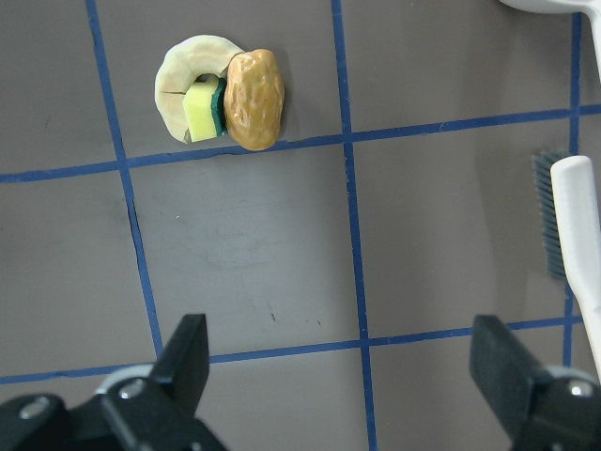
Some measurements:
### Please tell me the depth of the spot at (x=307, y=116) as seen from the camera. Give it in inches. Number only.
17.5

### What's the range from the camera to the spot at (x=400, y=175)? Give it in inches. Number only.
18.1

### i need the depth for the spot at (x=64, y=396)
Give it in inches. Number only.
19.3

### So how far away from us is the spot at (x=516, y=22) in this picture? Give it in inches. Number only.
17.3

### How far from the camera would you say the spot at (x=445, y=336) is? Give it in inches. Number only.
19.3

